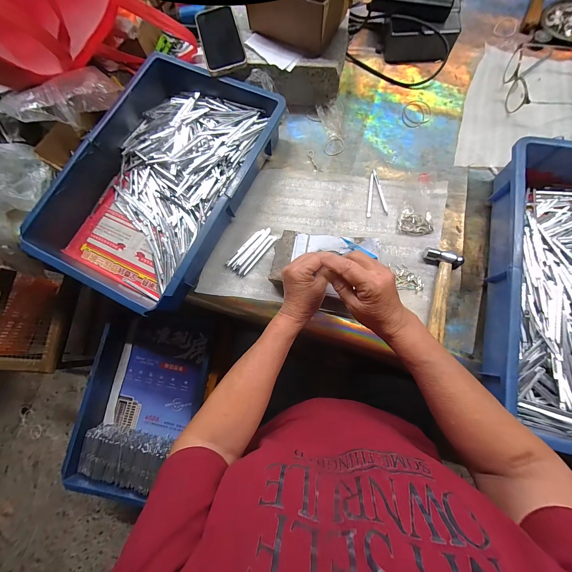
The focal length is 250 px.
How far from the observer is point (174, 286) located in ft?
1.195

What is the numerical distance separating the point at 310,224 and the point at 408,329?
252 mm

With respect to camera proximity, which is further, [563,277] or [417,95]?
[417,95]

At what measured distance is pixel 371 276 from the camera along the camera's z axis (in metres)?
0.264

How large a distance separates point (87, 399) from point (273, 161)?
69.6 cm

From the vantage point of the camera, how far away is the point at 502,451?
0.236 meters

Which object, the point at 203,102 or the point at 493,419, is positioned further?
the point at 203,102

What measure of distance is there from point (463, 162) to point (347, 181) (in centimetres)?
21.2

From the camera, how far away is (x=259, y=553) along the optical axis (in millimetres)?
158

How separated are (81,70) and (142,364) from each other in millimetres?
645

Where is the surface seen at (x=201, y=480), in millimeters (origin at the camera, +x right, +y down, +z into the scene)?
(-78, 179, 227)

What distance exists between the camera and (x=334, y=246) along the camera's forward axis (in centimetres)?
39.7

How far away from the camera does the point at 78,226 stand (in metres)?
0.456

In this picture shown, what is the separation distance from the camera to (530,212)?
40.4cm

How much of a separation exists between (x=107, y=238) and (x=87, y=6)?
45.6 cm

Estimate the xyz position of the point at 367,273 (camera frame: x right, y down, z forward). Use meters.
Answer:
(0.088, -0.014, 0.267)

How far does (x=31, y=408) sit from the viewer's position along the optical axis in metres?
0.906

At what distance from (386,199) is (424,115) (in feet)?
0.638

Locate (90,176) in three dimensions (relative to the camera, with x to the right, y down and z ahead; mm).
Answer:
(-349, -196, 441)

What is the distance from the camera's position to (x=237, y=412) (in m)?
0.288

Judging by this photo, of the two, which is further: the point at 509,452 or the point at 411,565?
the point at 509,452

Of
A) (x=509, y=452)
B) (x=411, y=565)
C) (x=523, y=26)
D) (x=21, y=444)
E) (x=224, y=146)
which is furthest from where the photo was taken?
(x=21, y=444)

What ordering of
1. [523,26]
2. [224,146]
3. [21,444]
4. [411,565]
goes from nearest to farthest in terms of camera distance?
[411,565]
[224,146]
[523,26]
[21,444]
